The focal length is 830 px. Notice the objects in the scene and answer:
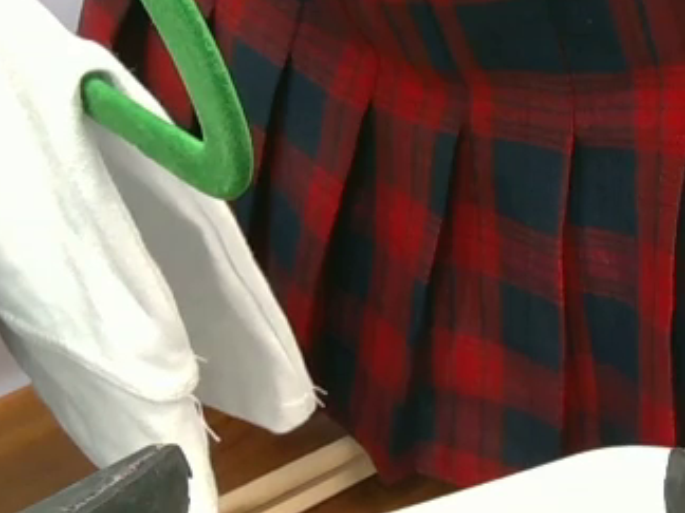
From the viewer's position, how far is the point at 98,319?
268mm

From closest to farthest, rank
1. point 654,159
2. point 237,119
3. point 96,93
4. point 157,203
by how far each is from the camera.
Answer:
point 237,119 < point 96,93 < point 157,203 < point 654,159

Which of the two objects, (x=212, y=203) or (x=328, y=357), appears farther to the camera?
(x=328, y=357)

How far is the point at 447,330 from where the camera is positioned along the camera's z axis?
1.550ft

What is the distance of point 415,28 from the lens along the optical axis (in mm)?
390

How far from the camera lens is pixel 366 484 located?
0.561m

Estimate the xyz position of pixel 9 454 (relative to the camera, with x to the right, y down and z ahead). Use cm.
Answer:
(-24.1, 14.7, 63.3)

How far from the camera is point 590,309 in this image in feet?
1.318

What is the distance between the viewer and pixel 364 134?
0.457 meters

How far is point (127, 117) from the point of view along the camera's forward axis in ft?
0.725

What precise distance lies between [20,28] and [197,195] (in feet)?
0.220

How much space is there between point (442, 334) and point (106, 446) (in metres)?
0.220

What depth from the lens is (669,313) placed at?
360 millimetres

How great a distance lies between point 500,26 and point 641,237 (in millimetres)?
113

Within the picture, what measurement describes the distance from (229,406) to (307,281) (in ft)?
0.527

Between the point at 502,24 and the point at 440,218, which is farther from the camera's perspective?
the point at 440,218

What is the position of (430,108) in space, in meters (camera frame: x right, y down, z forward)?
(0.045, -0.074, 0.421)

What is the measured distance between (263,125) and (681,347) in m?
0.263

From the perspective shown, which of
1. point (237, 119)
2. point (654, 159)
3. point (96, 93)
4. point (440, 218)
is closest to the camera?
point (237, 119)

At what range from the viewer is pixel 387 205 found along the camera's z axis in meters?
0.461

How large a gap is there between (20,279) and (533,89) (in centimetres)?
22.9

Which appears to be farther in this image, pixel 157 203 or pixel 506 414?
pixel 506 414

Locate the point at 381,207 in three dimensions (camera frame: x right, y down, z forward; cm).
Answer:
(2.3, -2.6, 46.5)
